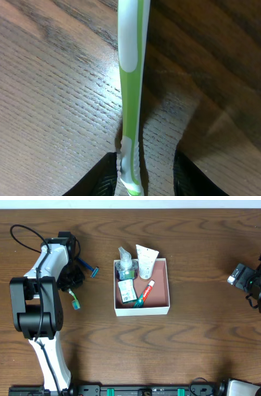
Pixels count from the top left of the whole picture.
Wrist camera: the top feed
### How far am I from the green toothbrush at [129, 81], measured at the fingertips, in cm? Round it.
That's about 5 cm.

